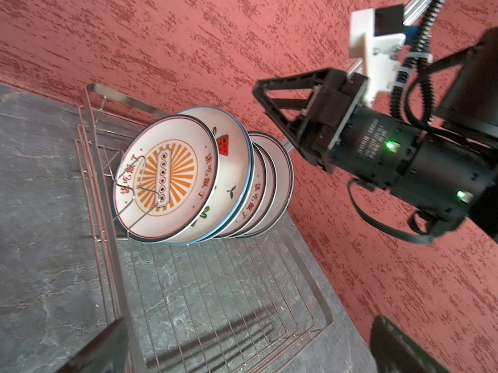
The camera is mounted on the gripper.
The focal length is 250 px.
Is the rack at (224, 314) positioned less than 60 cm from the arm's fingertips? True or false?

True

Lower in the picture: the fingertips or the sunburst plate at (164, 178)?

The fingertips

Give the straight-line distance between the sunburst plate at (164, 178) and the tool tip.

About 29.7 cm

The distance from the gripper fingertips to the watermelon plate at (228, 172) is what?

About 27.0 cm

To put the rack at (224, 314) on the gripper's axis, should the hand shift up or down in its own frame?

Down

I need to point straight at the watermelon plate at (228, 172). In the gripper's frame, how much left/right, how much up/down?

Left: 2.7 cm, then down: 4.6 cm

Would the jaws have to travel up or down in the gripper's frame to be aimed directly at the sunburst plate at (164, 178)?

Down

